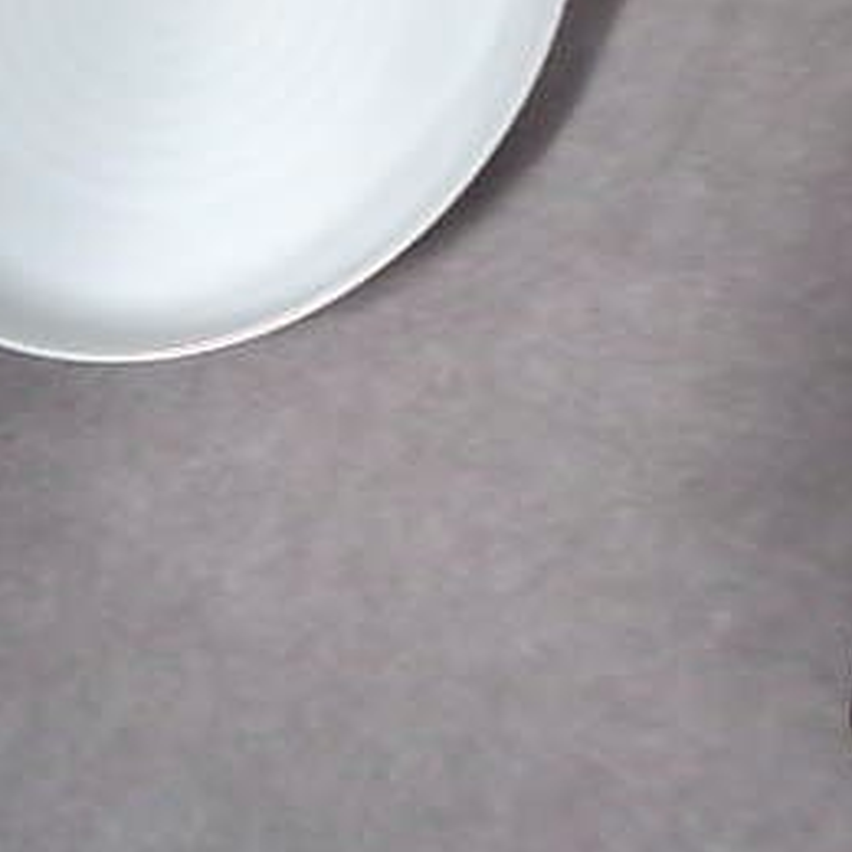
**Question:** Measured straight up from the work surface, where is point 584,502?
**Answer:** 0.0 centimetres

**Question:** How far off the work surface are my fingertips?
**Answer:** 17.0 centimetres

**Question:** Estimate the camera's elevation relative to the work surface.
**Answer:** 29.2 centimetres

